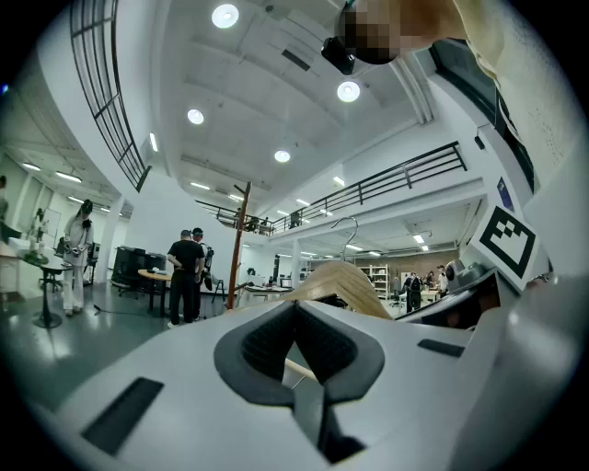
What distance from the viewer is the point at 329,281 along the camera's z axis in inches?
6.99

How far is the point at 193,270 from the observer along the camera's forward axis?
7.202ft

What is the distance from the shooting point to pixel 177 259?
2035 mm
